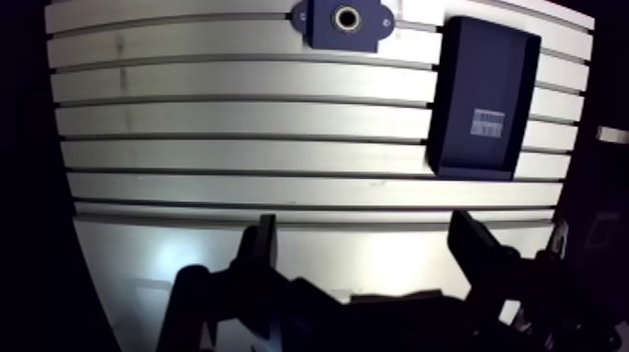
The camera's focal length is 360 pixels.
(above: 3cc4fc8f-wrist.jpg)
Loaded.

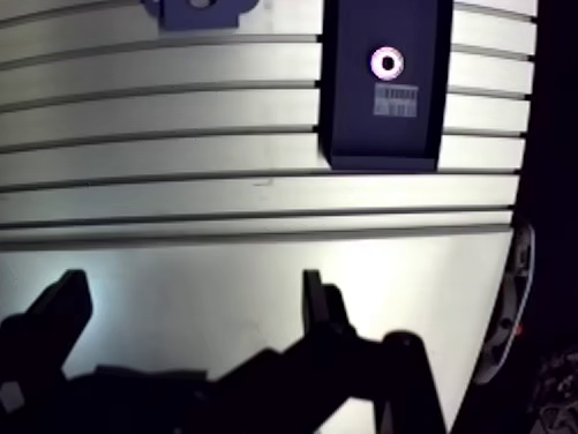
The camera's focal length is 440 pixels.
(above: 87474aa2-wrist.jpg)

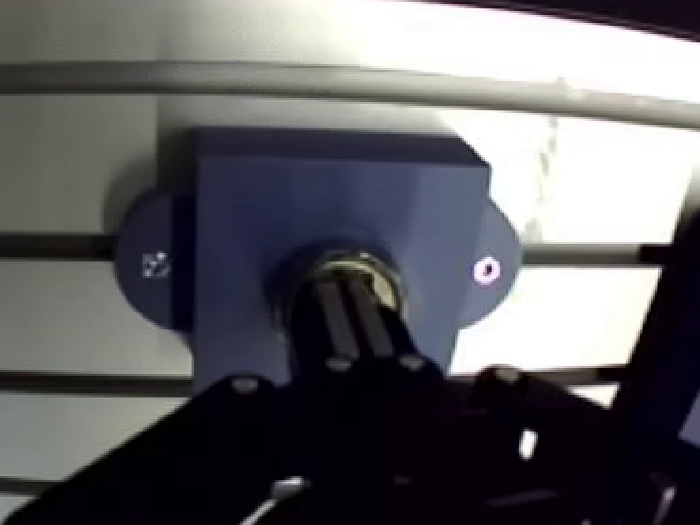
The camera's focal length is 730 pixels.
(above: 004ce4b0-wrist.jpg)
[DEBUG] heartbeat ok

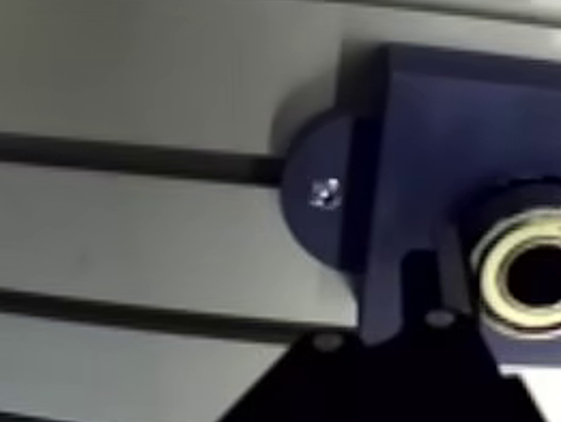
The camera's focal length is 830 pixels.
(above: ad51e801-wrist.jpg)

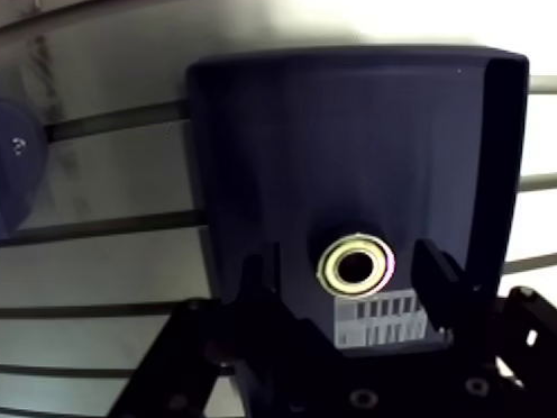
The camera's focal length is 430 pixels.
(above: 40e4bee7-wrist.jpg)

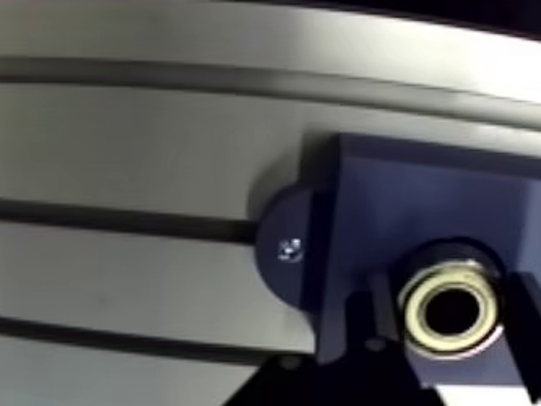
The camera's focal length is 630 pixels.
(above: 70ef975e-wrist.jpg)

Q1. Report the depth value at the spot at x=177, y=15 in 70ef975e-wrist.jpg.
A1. The spot at x=177, y=15 in 70ef975e-wrist.jpg sits about 7.1 inches away.

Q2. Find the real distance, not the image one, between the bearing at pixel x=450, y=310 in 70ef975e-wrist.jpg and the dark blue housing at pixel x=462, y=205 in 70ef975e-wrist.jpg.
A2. About 1.3 inches.

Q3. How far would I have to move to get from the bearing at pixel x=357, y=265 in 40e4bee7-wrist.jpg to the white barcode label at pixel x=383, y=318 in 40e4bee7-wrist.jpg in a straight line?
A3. About 1.8 inches apart.

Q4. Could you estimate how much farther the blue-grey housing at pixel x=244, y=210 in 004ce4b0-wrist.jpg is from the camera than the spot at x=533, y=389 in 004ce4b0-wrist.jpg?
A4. 1.6 inches more distance.

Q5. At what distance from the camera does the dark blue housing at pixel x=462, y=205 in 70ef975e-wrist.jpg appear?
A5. 6.7 inches.

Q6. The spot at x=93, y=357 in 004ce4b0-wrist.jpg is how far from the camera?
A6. It's roughly 8.5 inches from the lens.

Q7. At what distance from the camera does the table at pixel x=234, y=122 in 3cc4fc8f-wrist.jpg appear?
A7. 17.3 inches or so.

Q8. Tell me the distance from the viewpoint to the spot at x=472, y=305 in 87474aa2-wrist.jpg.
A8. Maybe 23.3 inches.

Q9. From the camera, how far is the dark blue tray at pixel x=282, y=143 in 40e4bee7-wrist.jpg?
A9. Around 6.8 inches.

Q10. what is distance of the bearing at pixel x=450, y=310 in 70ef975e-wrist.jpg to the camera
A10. 7.0 inches from the camera.

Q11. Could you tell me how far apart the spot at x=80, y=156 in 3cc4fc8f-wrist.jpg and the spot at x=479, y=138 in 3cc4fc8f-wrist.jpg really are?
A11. It's about 22.2 inches.

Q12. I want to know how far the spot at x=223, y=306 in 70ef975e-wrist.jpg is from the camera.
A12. The camera is 8.5 inches from the spot at x=223, y=306 in 70ef975e-wrist.jpg.

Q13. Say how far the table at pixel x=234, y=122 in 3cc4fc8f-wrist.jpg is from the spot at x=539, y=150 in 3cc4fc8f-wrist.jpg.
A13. Estimated: 17.9 inches.

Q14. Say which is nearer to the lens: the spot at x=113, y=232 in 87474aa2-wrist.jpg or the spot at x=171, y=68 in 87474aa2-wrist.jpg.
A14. The spot at x=171, y=68 in 87474aa2-wrist.jpg is nearer.

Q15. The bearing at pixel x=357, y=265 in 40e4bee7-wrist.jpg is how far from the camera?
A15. It's 7.4 inches away.

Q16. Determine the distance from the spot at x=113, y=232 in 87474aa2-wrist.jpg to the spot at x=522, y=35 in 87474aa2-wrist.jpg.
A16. My estimate is 21.8 inches.

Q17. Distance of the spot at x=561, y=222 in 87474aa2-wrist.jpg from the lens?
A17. Roughly 67.4 inches.

